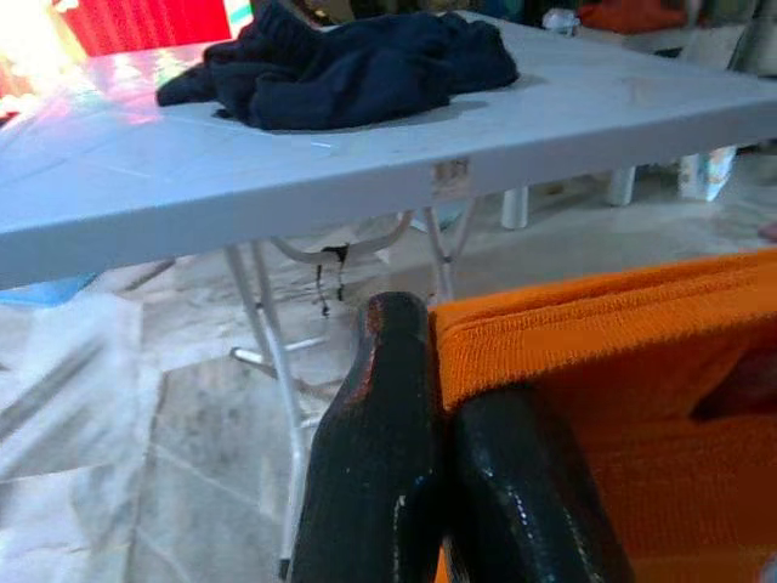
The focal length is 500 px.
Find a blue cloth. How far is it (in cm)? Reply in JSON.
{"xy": [287, 75], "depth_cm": 45.2}
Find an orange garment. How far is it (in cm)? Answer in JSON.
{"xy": [624, 351], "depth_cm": 6.8}
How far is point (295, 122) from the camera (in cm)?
43.4
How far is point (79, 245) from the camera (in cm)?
33.4
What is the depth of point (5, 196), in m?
0.362
